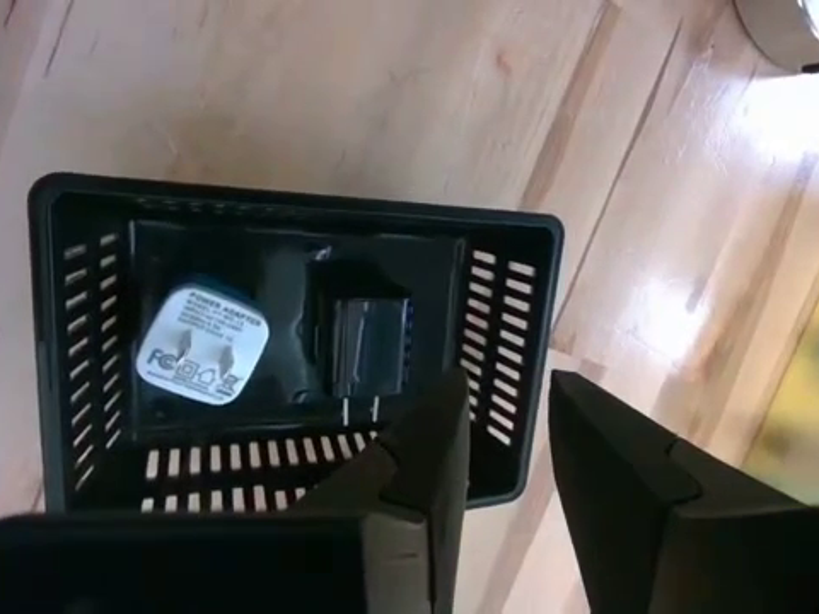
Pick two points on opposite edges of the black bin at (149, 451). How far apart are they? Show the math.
Physical span ≈ 15.6 cm
Edge pixels: (36, 342), (546, 342)
Span in pixels = 546 − 36 = 510 px
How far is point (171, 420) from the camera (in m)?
0.209
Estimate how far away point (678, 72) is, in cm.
26.9
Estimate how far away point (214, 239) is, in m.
0.201
